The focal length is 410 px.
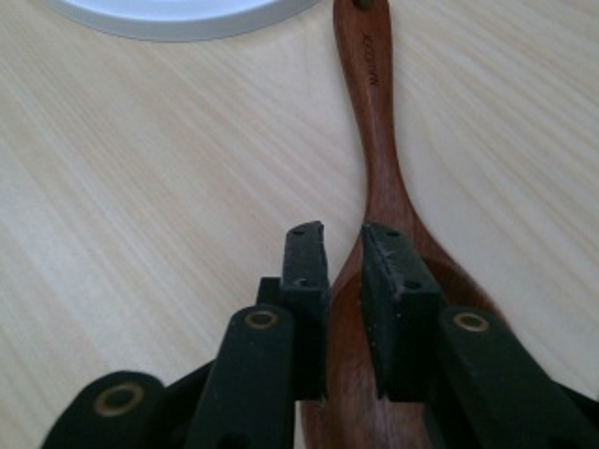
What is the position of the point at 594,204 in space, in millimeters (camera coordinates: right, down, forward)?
(118, -8, 161)

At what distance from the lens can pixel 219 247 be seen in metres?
0.16

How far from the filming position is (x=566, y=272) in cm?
15.5

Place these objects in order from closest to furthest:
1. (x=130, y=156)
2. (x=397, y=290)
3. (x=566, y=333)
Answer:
(x=397, y=290) < (x=566, y=333) < (x=130, y=156)

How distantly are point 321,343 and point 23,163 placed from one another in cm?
16.0

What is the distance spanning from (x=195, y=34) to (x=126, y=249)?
0.327 ft

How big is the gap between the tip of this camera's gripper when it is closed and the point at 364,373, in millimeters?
34

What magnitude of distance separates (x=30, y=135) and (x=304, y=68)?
0.398 feet

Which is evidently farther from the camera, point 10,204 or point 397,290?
point 10,204

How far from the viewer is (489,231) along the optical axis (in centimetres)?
16.0

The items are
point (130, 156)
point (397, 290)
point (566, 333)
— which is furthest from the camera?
point (130, 156)

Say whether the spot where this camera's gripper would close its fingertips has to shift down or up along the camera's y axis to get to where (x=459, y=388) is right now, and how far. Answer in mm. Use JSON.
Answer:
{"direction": "down", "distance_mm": 17}

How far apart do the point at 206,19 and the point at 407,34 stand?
8.9 cm

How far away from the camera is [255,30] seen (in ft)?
0.61

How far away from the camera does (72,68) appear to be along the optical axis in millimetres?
182

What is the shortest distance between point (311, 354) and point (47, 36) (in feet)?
0.65

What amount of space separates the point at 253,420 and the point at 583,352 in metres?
0.15

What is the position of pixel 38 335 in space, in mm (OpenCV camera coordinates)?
(-98, 42, 151)

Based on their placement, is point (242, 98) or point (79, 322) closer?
point (79, 322)

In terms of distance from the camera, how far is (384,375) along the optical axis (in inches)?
3.02

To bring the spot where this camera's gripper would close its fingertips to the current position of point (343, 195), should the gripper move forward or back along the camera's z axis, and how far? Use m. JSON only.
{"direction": "forward", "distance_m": 0.052}

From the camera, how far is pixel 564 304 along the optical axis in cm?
15.2

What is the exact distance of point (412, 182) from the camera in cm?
16.5

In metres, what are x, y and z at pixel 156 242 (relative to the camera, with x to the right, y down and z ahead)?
(-0.056, 0.007, 0.160)

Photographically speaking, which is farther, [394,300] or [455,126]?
[455,126]

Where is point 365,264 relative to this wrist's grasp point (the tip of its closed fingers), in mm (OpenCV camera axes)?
(6, 3, -17)

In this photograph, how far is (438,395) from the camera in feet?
0.23
